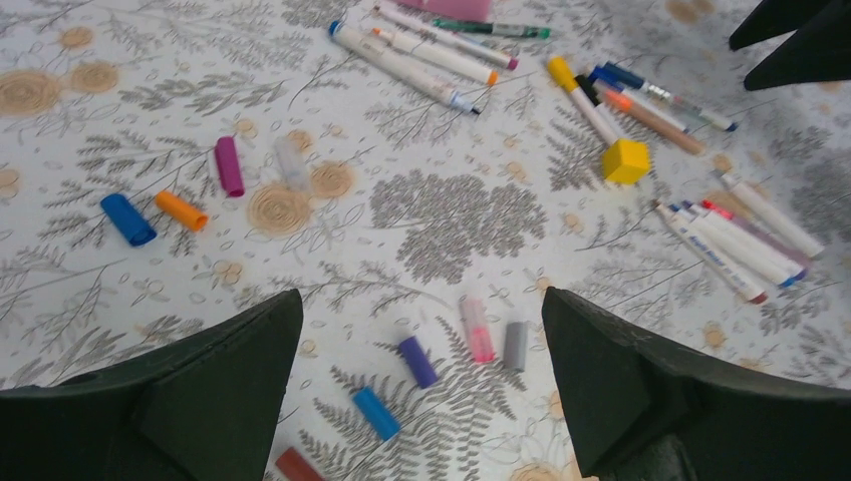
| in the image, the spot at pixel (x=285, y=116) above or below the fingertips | Above. |
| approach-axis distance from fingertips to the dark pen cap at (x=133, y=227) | 85 mm. |
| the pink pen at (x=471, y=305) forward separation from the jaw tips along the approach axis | 68 mm. |
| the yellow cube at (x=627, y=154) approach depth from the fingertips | 190 mm. |
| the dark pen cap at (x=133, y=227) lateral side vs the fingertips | Left. |
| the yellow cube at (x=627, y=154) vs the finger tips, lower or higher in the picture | Higher. |
